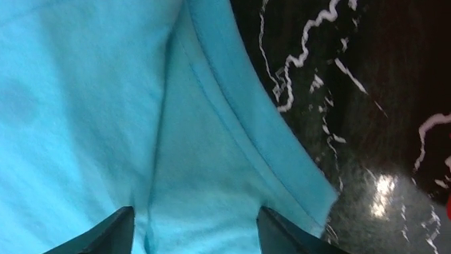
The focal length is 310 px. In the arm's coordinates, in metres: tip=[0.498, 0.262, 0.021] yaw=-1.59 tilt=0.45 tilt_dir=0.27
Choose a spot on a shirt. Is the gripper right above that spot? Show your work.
Shirt: at (60, 99)
Going straight down, the gripper lands at: (196, 208)
Offset right in the image ≈ -0.058 m
Offset up in the image ≈ 0.054 m
Image right, in the arm's axes = (cos(yaw), sin(yaw)) = (cos(-1.59), sin(-1.59)) = (-0.019, -1.000)
Image up, in the arm's axes = (-sin(yaw), cos(yaw)) = (1.000, -0.019)
Move = offset right × image right + offset up × image up = -0.058 × (-0.019, -1.000) + 0.054 × (1.000, -0.019) = (0.055, 0.057) m
Target = tip + move = (0.498, 0.262) + (0.055, 0.057) = (0.553, 0.319) m
Distance to move = √(0.055² + 0.057²) = 0.079 m
Lined up (within 0.02 m)? 0.079 ≥ 0.02, so no
